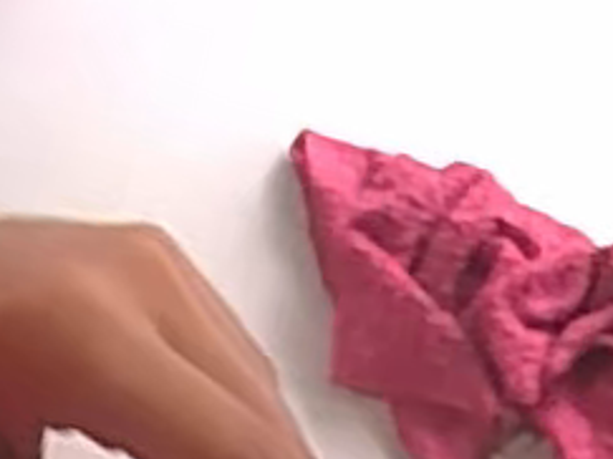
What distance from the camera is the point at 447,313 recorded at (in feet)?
1.904

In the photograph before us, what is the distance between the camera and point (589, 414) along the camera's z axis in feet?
1.848

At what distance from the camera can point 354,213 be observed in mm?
601

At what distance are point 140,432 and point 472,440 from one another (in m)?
0.295

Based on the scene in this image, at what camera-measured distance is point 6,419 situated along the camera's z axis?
0.980 ft

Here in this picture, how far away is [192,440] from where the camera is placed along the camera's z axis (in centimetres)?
29.0

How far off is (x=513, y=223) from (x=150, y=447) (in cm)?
31.7

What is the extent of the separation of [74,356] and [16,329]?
1.2 centimetres

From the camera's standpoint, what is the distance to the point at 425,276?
1.921 feet

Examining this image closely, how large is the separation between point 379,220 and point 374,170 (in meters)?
0.027

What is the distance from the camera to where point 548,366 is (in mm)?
564

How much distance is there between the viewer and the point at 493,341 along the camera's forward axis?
0.570 m

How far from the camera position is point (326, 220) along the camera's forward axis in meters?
0.607

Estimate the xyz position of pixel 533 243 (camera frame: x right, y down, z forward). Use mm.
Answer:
(81, 5, 584)

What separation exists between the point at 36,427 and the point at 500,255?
1.008 ft

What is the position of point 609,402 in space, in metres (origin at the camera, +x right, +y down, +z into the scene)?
(0.104, 0.059, 0.563)

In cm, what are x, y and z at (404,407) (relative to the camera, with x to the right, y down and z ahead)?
(3.4, 6.2, 57.7)
